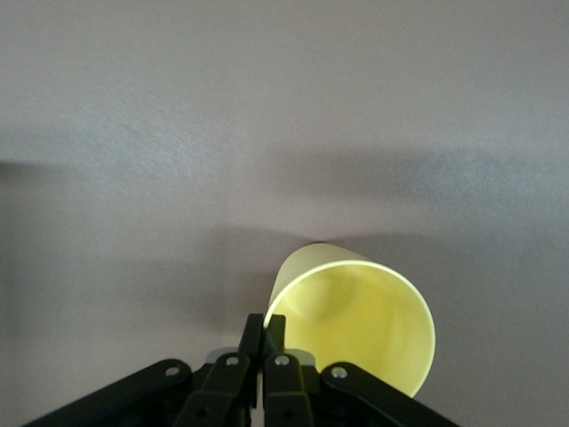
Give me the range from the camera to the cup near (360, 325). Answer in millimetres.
216 mm from the camera.
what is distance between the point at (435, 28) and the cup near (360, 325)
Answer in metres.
Best guess: 0.189 m.
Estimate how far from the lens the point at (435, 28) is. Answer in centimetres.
That's 20.9 cm.
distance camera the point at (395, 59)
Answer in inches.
Looks like 8.3 in.
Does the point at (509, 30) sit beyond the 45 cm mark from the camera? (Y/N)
N
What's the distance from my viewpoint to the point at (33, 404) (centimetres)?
That's 24.7 cm.
